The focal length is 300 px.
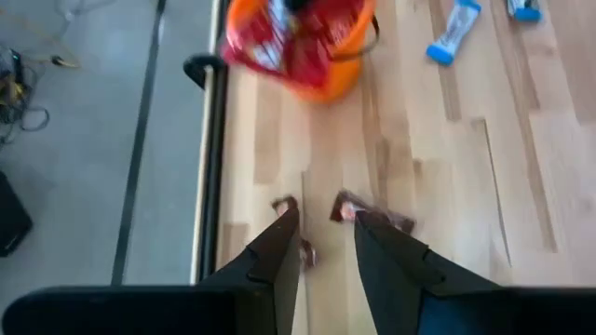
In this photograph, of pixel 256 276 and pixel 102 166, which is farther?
pixel 102 166

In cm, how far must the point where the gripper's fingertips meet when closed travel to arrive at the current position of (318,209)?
28.9

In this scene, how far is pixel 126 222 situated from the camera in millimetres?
1576

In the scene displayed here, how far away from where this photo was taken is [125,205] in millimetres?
1607

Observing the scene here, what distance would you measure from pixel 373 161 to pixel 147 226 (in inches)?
57.37

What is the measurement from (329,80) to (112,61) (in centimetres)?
211.7

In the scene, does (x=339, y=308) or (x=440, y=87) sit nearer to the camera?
(x=339, y=308)

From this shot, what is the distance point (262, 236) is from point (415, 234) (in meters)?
0.312

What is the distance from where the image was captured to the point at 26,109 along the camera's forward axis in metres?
2.090

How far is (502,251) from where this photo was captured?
320mm

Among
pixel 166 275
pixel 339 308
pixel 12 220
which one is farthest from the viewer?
pixel 12 220

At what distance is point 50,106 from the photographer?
2.018 m

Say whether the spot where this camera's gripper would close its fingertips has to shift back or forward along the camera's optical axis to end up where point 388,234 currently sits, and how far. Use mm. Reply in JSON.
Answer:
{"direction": "back", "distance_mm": 26}

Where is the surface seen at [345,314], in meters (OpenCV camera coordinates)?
(0.052, 0.171, 0.354)

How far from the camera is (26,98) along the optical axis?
212.6 centimetres

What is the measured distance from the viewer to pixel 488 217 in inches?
13.09

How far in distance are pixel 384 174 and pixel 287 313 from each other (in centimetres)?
32.6

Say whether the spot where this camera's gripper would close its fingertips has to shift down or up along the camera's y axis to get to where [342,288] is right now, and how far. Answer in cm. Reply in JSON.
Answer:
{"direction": "down", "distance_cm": 12.3}

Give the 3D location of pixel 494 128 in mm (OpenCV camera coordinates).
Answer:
(228, -49, 352)

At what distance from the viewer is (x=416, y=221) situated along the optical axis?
0.355 meters

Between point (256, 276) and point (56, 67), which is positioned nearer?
point (256, 276)

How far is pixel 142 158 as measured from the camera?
5.390 feet

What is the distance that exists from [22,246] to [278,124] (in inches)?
85.39

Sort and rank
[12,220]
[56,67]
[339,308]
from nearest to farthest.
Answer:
[339,308], [12,220], [56,67]

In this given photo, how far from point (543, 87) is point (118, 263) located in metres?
1.785

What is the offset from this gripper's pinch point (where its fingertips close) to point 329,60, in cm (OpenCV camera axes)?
(1.8, -12.8, 18.7)

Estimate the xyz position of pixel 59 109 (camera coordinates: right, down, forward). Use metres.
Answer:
(-1.606, -0.405, 1.983)
